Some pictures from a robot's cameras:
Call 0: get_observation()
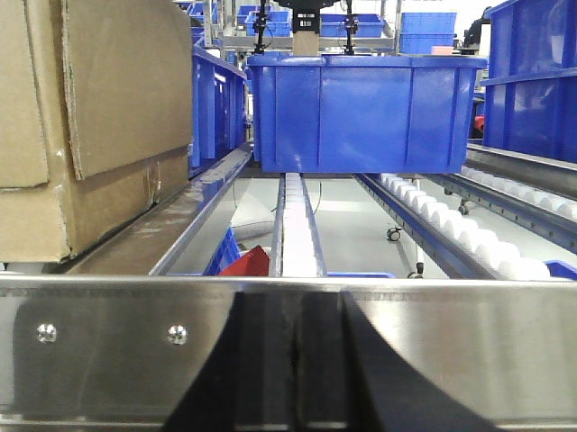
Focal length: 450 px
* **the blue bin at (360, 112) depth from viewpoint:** 66.7 cm
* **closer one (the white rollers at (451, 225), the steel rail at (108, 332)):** The steel rail
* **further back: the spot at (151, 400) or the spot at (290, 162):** The spot at (290, 162)
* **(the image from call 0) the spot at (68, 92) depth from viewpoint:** 25.0 cm
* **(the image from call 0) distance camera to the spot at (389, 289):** 20.6 cm
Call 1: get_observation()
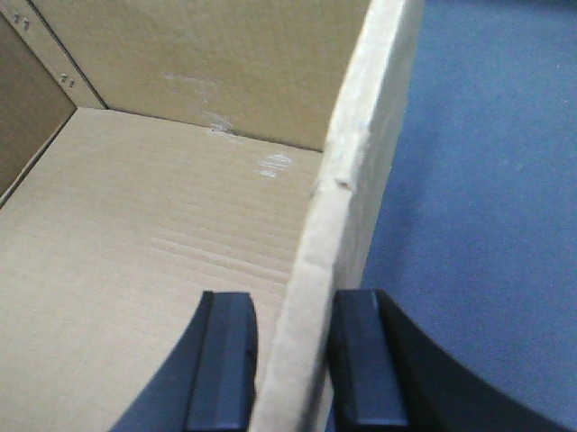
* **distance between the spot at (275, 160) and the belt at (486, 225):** 27.2 cm
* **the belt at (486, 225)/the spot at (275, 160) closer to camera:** The spot at (275, 160)
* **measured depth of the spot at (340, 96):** 10.8 cm
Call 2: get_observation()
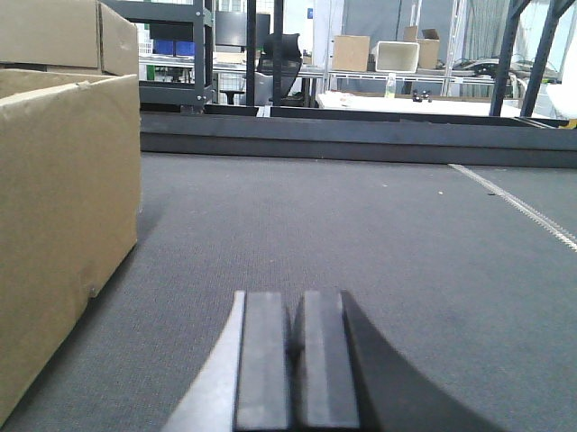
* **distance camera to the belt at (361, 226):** 61.1 cm
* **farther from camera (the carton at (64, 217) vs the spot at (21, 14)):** The spot at (21, 14)
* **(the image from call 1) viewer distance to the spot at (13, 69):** 34.8 cm
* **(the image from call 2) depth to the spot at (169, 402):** 29.6 cm
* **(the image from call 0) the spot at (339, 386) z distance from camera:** 7.9 cm
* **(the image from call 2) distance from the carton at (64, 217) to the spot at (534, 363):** 37.4 cm
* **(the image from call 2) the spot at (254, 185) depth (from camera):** 76.4 cm
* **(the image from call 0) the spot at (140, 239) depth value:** 31.3 cm
